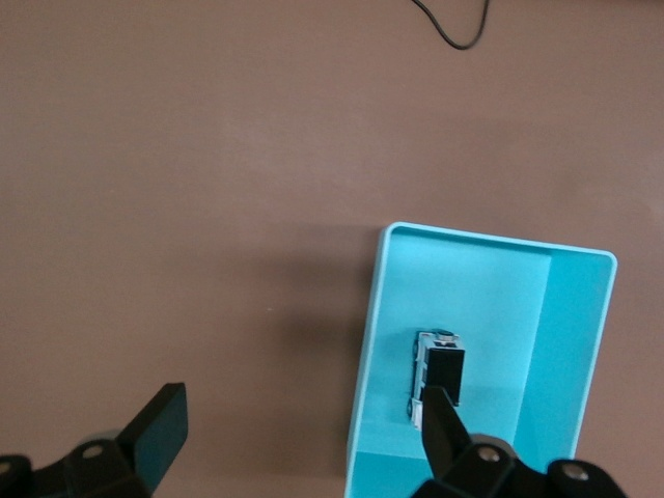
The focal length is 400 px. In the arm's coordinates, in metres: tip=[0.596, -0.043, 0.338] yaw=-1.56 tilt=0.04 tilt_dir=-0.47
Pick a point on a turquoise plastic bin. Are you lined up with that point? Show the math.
Turquoise plastic bin: at (524, 303)
Spot straight below the gripper: (318, 276)
Gap right in the picture: about 0.264 m
Gap up in the picture: about -0.040 m
Picture right, in the arm's axes = (cos(yaw), sin(yaw)) = (cos(-1.56), sin(-1.56)) = (0.011, -1.000)
Picture up, in the arm's axes = (-sin(yaw), cos(yaw)) = (1.000, 0.011)
Move = gap right * picture right + gap up * picture up = 0.264 * (0.011, -1.000) + (-0.040) * (1.000, 0.011) = (-0.037, -0.264) m
Target = tip + move = (0.596, -0.043) + (-0.037, -0.264) = (0.559, -0.307) m
Distance to move = sqrt((-0.037)^2 + (-0.264)^2) = 0.267 m
Lined up (within 0.02 m)? 0.267 >= 0.02, so no
